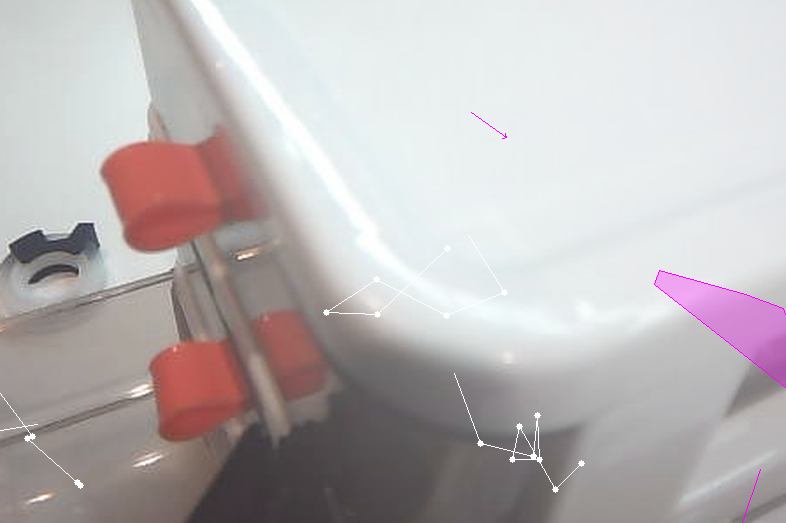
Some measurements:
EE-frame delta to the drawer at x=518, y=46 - Right 3 cm, up 4 cm, forward 3 cm
